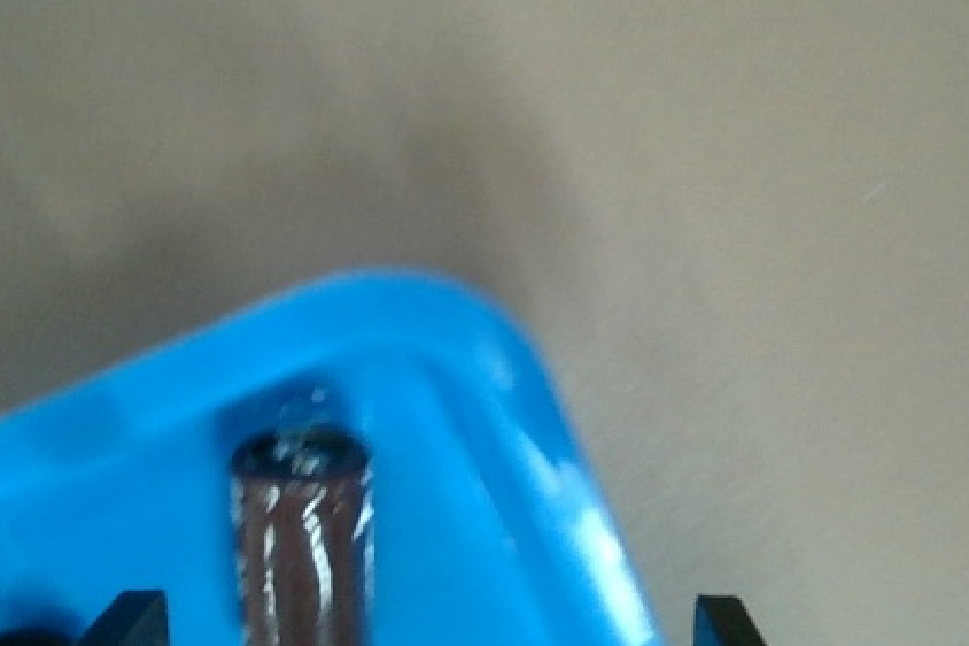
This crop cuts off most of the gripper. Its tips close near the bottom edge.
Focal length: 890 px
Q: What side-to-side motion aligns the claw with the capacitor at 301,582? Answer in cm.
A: left by 2.5 cm
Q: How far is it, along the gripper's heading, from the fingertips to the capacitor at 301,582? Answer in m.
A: 0.006 m
